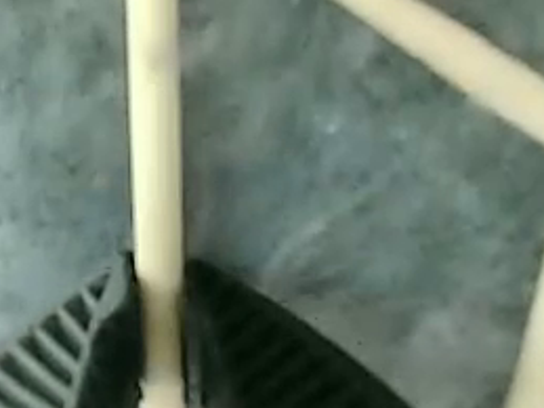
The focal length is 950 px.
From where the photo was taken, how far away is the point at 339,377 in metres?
0.10

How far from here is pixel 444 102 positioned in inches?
4.44

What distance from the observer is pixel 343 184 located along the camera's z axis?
116 millimetres

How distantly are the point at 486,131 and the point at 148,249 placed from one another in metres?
0.04

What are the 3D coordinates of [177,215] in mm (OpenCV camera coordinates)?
(-12, 1, 116)

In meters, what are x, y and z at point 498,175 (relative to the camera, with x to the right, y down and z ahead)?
(0.028, -0.003, 0.117)

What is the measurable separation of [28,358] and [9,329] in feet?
0.06

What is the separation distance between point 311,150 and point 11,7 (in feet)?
0.13

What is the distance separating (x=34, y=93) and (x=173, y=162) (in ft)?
0.06

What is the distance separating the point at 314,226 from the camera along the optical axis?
0.12 metres

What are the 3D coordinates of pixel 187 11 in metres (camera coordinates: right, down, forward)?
(-0.010, -0.022, 0.108)

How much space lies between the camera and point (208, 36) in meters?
0.11

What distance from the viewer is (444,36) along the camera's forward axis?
0.11 metres

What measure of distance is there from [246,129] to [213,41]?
0.01 m

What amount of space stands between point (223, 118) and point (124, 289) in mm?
23

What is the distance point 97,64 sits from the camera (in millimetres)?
109

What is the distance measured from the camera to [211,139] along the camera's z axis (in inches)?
4.45

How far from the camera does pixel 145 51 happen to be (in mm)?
108
